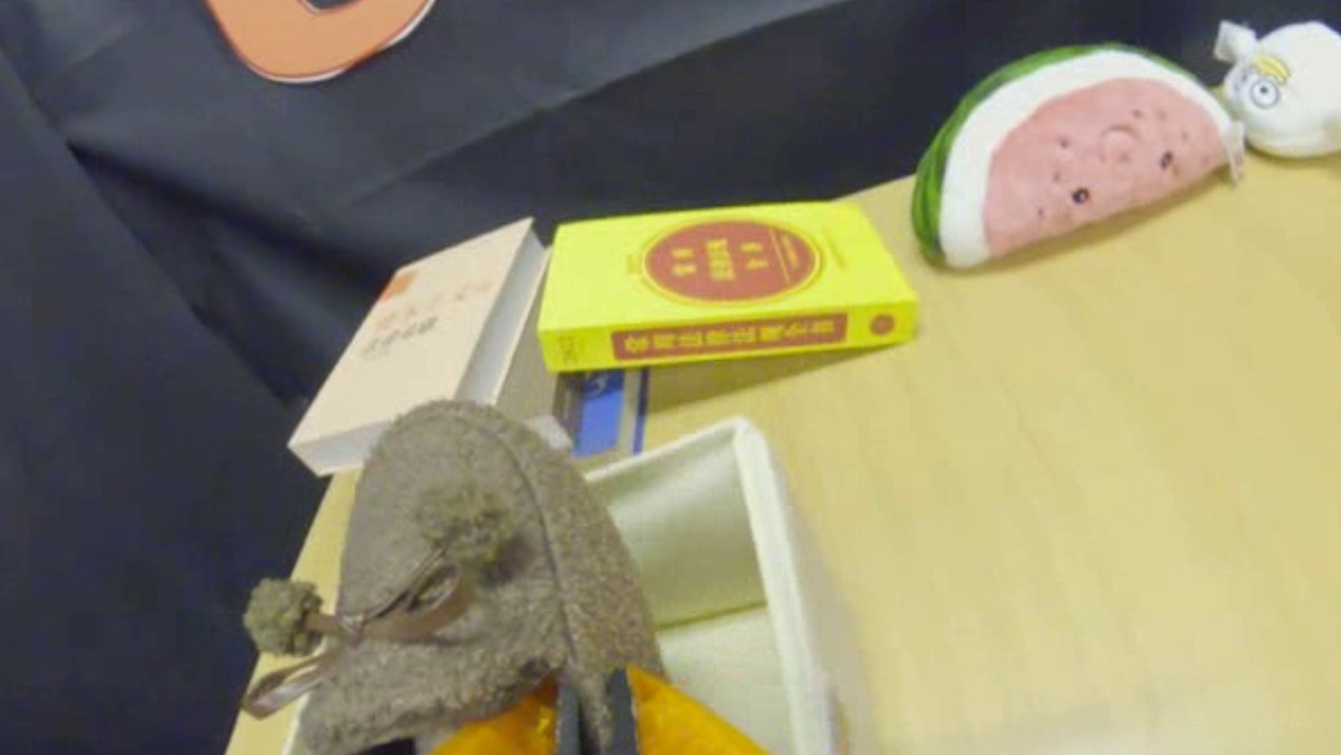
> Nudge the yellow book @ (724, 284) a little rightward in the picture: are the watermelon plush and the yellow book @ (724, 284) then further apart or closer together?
Closer together
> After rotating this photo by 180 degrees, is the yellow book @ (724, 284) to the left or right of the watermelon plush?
Right
